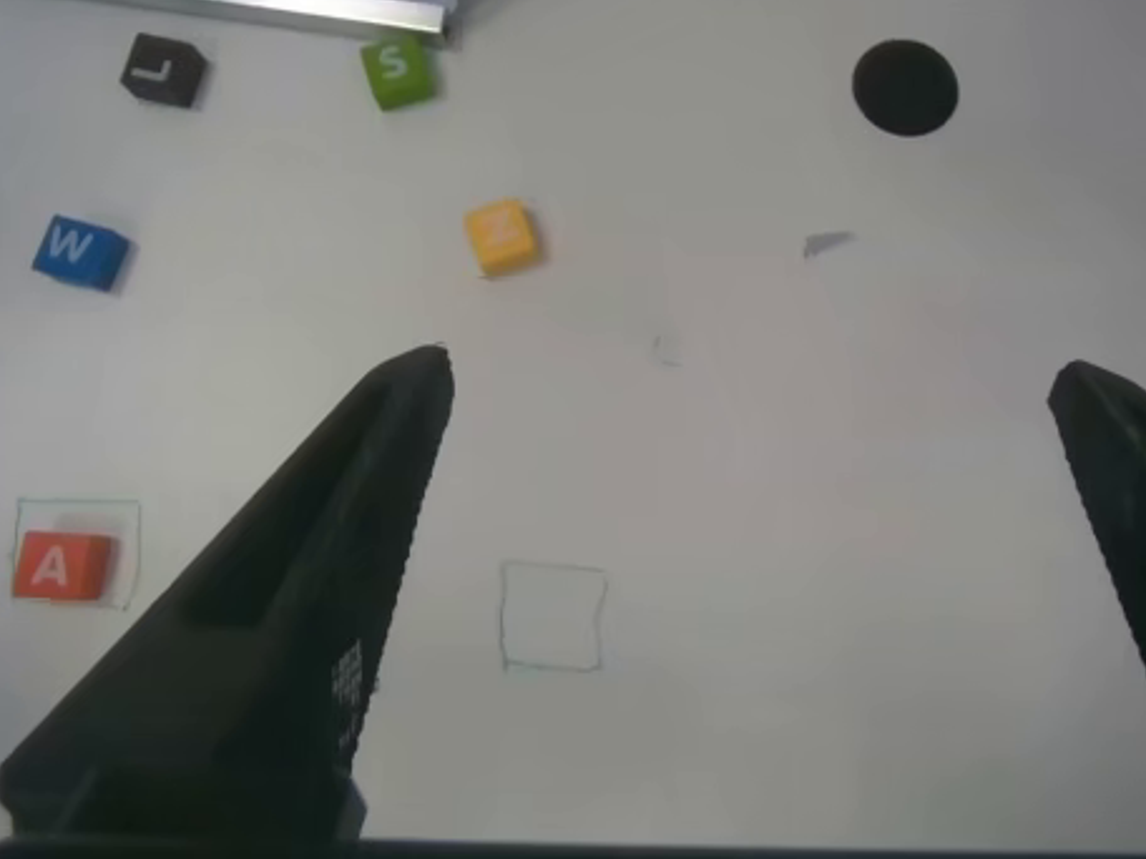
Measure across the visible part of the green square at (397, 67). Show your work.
Actual size ≈ 3.3 cm
Opposite edges: (390, 41), (407, 104)
Size in pixels = √((407 - 390)² + (104 - 41)²) = 65 px
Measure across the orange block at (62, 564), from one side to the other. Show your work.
Actual size ≈ 2.9 cm
Opposite edges: (60, 599), (64, 534)
Size in pixels = √((64 - 60)² + (599 - 534)²) = 65 px
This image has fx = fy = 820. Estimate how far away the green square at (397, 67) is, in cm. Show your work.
Depth = focal length · actual size / size in pixels = 820 · 3.3 / 65 = 41.6 cm
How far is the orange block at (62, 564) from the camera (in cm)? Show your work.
Depth = focal length · actual size / size in pixels = 820 · 2.9 / 65 = 36.6 cm
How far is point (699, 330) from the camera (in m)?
0.42
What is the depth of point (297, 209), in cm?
41.9
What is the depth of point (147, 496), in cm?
38.9
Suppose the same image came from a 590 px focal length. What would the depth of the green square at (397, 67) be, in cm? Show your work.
Depth = focal length · actual size / size in pixels = 590 · 3.3 / 65 = 30.0 cm
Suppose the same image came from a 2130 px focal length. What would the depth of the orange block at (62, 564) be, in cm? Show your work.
Depth = focal length · actual size / size in pixels = 2130 · 2.9 / 65 = 95.0 cm
